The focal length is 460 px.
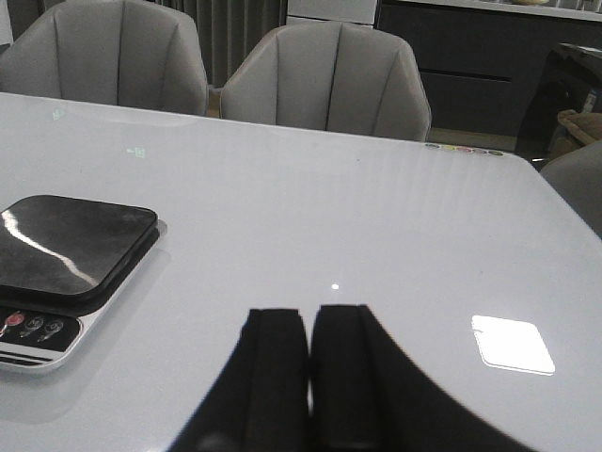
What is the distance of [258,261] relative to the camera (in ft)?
1.533

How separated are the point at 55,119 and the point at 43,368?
2.027 ft

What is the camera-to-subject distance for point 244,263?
463 mm

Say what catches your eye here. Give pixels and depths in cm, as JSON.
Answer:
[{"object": "scale", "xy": [71, 240], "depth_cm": 40.0}]

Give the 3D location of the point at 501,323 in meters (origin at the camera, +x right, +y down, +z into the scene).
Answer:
(0.183, 0.097, 0.420)

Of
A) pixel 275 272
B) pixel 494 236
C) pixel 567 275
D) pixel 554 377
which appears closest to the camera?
pixel 554 377

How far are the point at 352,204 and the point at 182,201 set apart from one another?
21.7 cm

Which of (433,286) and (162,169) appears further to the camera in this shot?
(162,169)

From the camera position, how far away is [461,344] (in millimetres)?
389

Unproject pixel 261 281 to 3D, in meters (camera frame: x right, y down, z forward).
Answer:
(-0.034, 0.063, 0.439)

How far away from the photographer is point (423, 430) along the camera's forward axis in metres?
0.069

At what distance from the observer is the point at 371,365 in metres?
0.091

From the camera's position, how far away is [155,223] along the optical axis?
44.2 cm

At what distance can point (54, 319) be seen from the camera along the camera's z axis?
0.334m

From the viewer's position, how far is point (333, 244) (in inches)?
20.18

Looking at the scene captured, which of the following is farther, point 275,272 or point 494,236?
point 494,236

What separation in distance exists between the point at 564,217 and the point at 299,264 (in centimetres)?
40.3

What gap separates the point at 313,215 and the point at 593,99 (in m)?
1.459
